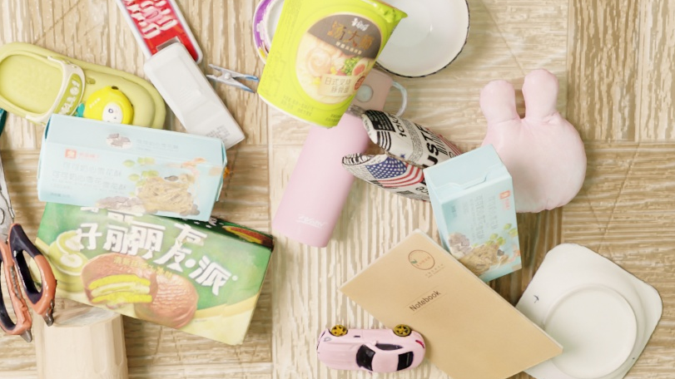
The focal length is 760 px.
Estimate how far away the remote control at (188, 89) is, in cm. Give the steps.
Opposite edges: (159, 50), (228, 149)
Physical size across the line of sight ≈ 12.7 cm
Size in pixels = √((228 - 159)² + (149 - 50)²) = 121 px
Depth = focal length × physical size / size in pixels = 760 × 12.7 / 121 = 79.8 cm
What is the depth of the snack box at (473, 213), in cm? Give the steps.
Opposite edges: (461, 154), (494, 278)
Physical size across the line of sight ≈ 13.5 cm
Size in pixels = √((494 - 461)² + (278 - 154)²) = 128 px
Depth = focal length × physical size / size in pixels = 760 × 13.5 / 128 = 80.2 cm
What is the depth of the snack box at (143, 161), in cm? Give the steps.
Opposite edges: (39, 155), (222, 183)
Physical size across the line of sight ≈ 18.5 cm
Size in pixels = √((222 - 39)² + (183 - 155)²) = 185 px
Depth = focal length × physical size / size in pixels = 760 × 18.5 / 185 = 76.0 cm
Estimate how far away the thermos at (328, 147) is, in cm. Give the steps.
Opposite edges: (383, 71), (287, 238)
Physical size across the line of sight ≈ 20.6 cm
Size in pixels = √((383 - 287)² + (238 - 71)²) = 193 px
Depth = focal length × physical size / size in pixels = 760 × 20.6 / 193 = 81.1 cm
